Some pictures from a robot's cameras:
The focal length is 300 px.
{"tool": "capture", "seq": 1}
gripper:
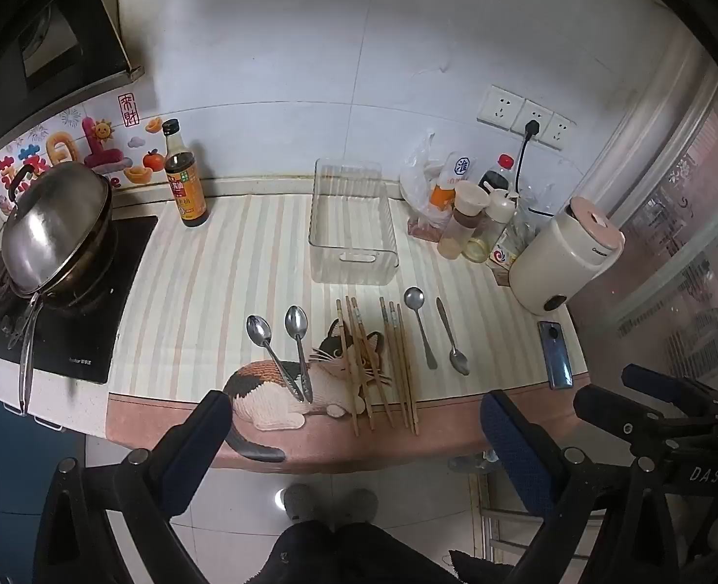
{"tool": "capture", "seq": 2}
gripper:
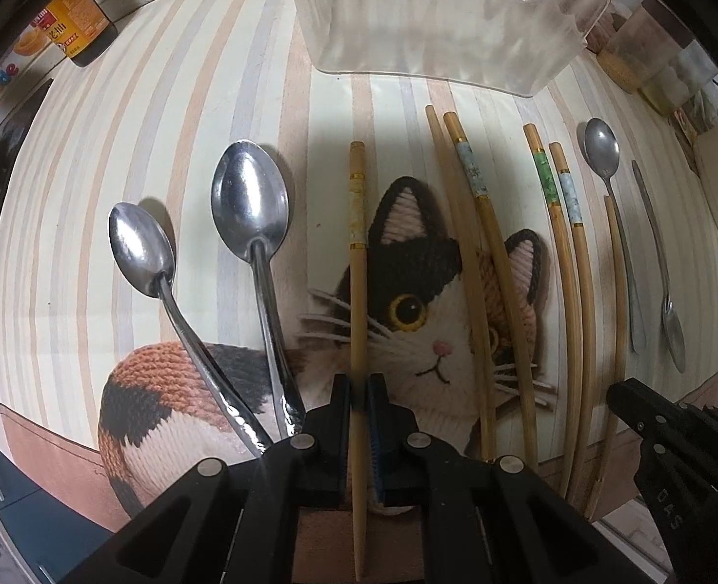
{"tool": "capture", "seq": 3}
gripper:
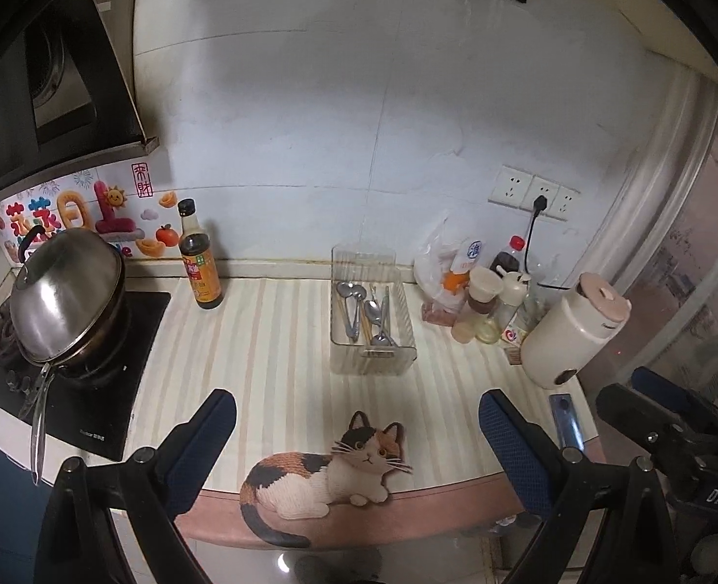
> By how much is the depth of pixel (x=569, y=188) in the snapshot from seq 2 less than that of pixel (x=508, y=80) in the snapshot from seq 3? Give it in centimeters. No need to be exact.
26cm.
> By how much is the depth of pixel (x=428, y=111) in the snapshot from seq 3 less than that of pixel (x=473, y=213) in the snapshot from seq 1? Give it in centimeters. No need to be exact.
8cm.
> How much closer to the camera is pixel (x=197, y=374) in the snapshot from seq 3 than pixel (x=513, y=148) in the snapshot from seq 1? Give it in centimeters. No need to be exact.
10cm.
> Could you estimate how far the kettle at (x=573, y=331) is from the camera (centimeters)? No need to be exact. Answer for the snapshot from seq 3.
47cm.
